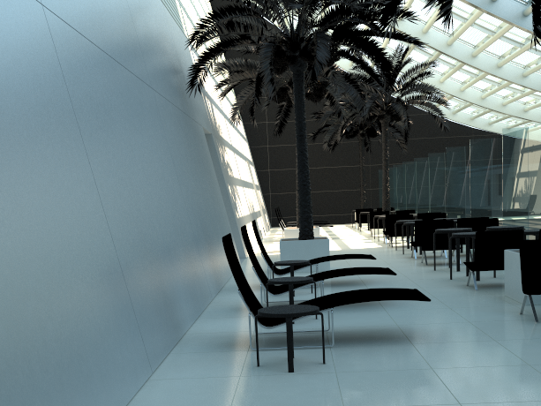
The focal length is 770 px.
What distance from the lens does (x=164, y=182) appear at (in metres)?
10.4

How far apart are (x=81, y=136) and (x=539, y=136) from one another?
407 inches

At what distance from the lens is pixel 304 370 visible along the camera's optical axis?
661 cm

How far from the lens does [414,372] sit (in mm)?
6349

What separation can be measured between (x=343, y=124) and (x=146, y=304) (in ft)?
76.4

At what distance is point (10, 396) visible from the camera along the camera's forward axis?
12.4 feet

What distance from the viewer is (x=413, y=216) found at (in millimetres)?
24258

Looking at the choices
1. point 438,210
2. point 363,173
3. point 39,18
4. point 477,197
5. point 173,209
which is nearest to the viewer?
point 39,18

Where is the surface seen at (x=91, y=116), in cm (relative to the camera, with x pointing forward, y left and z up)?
(733, 167, 79)

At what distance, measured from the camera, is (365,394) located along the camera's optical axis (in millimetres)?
5677

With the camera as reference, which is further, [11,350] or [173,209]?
[173,209]

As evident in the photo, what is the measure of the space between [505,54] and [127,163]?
861 inches

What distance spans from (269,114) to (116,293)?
34789 millimetres

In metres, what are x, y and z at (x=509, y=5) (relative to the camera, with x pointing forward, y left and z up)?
(21.73, -6.48, 5.28)

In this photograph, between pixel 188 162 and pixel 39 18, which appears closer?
pixel 39 18

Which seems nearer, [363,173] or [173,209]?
[173,209]

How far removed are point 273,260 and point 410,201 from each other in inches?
475

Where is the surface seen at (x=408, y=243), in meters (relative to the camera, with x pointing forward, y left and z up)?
(20.66, -3.69, -1.09)

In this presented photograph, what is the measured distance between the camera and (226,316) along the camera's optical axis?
1001 cm

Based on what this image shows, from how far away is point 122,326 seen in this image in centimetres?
621

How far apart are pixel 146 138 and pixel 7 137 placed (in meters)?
5.15

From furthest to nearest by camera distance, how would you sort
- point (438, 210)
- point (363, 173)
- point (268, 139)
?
point (268, 139) > point (363, 173) > point (438, 210)

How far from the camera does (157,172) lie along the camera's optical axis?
33.1ft
